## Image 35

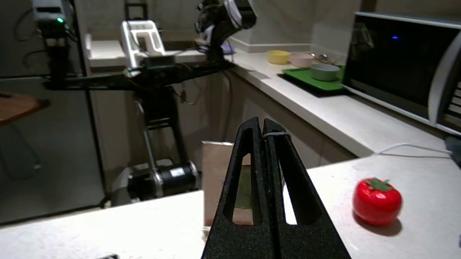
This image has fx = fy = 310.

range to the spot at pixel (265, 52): 1.77 m
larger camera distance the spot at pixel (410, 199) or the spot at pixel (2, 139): the spot at pixel (2, 139)
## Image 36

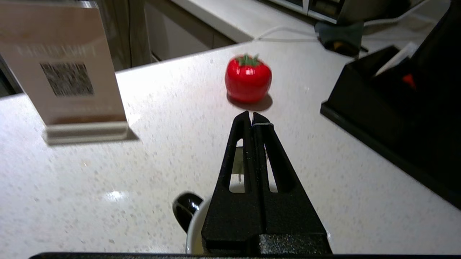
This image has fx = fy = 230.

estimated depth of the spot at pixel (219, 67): 0.47 m
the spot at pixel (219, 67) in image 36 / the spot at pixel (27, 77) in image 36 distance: 0.30 m
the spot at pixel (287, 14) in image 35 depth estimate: 1.74 m
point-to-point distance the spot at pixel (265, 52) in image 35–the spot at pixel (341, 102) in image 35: 0.81 m
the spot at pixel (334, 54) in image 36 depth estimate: 0.59 m
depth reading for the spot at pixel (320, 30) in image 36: 0.63 m
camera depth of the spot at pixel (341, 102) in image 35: 1.06 m
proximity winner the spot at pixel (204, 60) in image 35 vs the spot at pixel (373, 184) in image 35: the spot at pixel (373, 184) in image 35
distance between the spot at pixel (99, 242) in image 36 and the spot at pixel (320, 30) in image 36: 0.67 m
